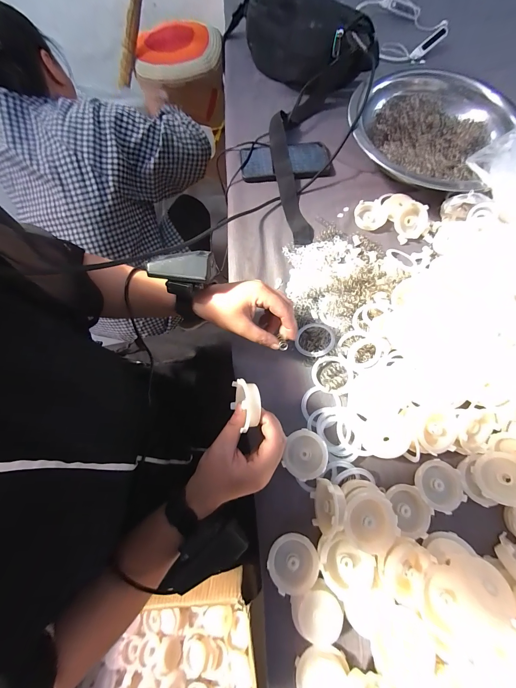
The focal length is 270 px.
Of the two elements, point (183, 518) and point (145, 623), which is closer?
point (183, 518)

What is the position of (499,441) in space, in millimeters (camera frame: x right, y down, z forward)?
(291, 117, 325)

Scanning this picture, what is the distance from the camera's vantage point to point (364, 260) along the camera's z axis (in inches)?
17.47

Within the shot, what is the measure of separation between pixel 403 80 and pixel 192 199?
60.2 centimetres

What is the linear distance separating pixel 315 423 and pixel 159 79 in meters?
1.249

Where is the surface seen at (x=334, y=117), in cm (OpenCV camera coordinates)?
(15.8, -47.1, 56.2)

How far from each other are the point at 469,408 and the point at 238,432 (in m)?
0.291

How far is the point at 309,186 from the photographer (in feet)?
1.627

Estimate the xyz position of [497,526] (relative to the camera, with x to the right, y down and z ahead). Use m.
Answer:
(0.281, 0.214, 0.316)

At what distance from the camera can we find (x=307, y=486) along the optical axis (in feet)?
1.084

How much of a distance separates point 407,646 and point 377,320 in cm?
34.5

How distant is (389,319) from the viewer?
377mm

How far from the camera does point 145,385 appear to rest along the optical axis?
38.0cm

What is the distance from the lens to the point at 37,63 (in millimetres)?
633

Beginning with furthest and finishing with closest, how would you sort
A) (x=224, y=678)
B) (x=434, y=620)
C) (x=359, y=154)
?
(x=224, y=678) → (x=359, y=154) → (x=434, y=620)

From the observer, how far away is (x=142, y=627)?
0.621 meters

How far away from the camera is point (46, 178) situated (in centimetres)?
60.6

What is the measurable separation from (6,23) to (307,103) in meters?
0.689

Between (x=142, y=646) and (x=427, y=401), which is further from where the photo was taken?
(x=142, y=646)

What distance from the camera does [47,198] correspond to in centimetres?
60.9

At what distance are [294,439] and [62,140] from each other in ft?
2.627

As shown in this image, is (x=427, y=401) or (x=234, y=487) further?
(x=427, y=401)

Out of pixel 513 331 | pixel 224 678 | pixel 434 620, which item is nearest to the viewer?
pixel 434 620
